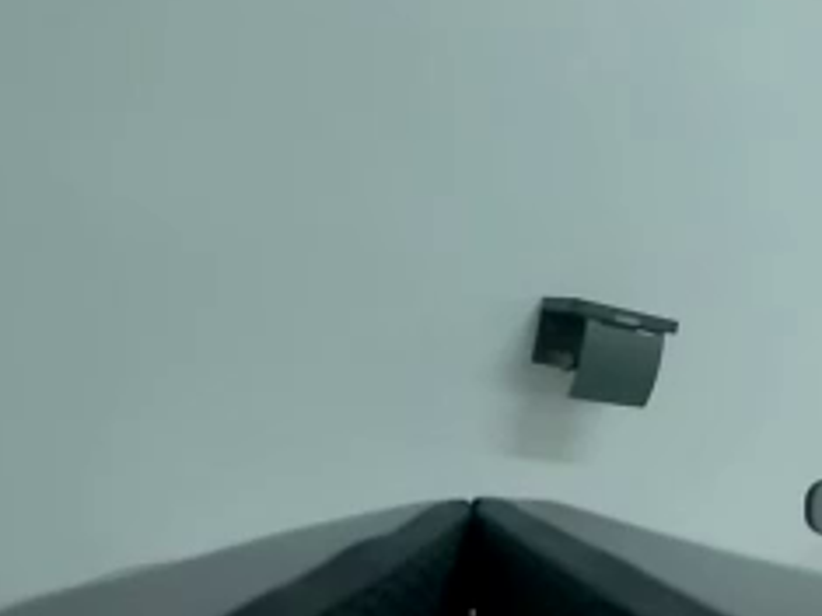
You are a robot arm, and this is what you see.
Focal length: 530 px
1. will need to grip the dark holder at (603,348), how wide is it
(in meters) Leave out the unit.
0.125
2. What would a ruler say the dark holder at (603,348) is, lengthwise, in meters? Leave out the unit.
0.180
